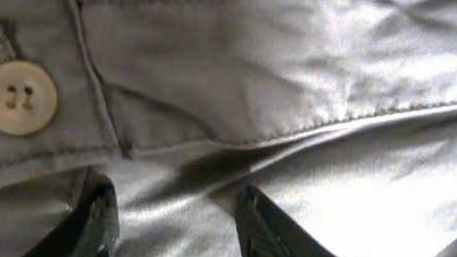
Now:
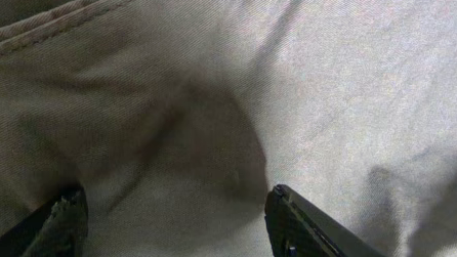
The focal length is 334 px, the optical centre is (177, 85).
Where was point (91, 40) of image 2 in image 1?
out of view
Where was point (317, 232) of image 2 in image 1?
on the gripper
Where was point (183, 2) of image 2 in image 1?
out of view
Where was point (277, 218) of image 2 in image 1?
on the gripper
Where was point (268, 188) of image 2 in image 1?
on the gripper
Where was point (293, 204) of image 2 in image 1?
on the gripper
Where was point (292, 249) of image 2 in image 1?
on the gripper
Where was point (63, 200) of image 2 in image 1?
on the gripper
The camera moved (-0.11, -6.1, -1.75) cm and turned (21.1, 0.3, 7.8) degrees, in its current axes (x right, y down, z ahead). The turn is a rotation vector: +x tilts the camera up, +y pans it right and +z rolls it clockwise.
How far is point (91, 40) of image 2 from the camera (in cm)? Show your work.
In image 1: out of view, so can't triangulate
Depth ≈ 10.5 cm
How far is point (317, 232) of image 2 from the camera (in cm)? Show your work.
In image 1: it moves with the camera, so can't triangulate
Depth ≈ 6.5 cm
